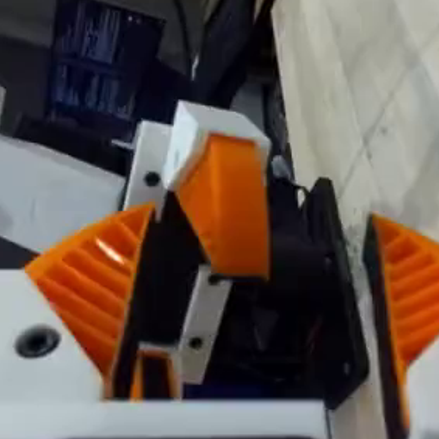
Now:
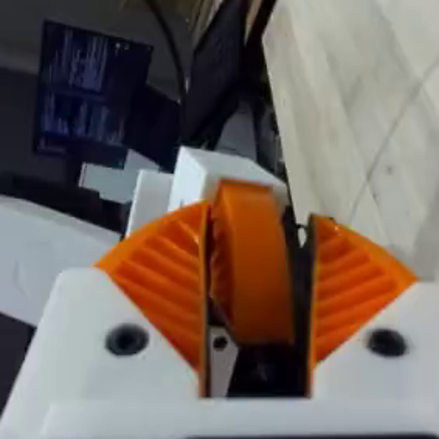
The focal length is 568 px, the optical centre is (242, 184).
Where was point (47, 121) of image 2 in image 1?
[59, 92]
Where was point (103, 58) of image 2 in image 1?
[115, 30]
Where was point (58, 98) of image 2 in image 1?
[70, 69]
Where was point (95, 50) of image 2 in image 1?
[107, 22]
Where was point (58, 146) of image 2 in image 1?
[68, 118]
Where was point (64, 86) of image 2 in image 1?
[76, 57]
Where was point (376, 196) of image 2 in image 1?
[370, 157]
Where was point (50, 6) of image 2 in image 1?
out of view
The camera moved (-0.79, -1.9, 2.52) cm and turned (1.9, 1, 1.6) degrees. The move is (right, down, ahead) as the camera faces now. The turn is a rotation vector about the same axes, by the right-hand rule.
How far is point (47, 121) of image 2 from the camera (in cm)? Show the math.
Match in image 1: (59, 92)
Lens distortion: small
With the camera's turn undone = (59, 92) rotated by (-1.9, -1, -1.6) degrees = (47, 116)
Parallax in y = 116 − 121 = -5 px, too small to triangulate
Estimated depth ≈ 214.0 cm
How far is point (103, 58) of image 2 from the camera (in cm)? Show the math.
Match in image 1: (115, 30)
Lens distortion: small
With the camera's turn undone = (115, 30) rotated by (-1.9, -1, -1.6) degrees = (102, 53)
Parallax in y = 53 − 58 = -5 px, too small to triangulate
Estimated depth ≈ 204.7 cm
